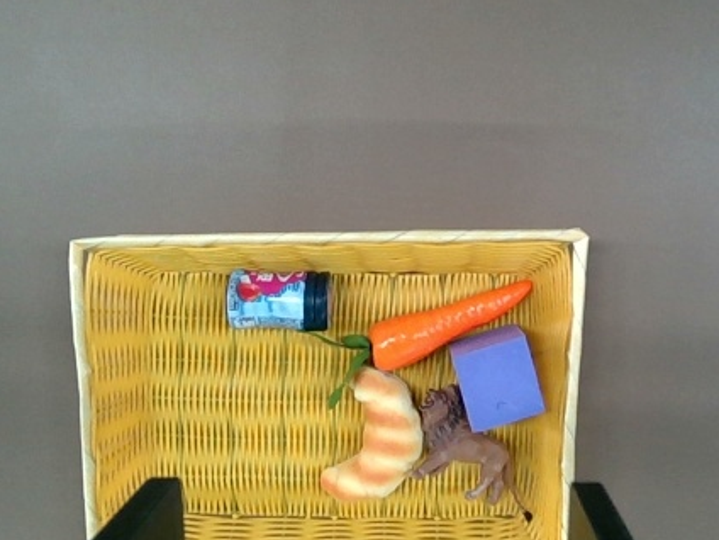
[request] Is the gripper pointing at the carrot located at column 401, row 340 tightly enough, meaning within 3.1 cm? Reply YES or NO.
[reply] NO.
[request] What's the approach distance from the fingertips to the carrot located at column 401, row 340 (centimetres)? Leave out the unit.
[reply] 35.9
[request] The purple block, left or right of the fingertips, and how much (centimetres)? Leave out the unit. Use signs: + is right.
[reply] 6.7
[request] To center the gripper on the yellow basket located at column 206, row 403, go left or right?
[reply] left
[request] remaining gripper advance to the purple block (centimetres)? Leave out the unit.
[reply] 33.5
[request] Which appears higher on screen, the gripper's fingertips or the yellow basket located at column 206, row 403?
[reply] The yellow basket located at column 206, row 403.
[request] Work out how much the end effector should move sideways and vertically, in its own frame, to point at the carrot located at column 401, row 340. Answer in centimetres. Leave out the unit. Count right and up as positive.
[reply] (-0.6, -4.8)
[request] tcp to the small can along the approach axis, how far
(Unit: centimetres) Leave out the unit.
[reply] 34.7
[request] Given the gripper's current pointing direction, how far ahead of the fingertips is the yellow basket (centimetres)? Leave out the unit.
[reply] 39.3
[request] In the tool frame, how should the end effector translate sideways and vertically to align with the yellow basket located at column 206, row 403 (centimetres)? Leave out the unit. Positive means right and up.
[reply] (-17.6, -11.2)
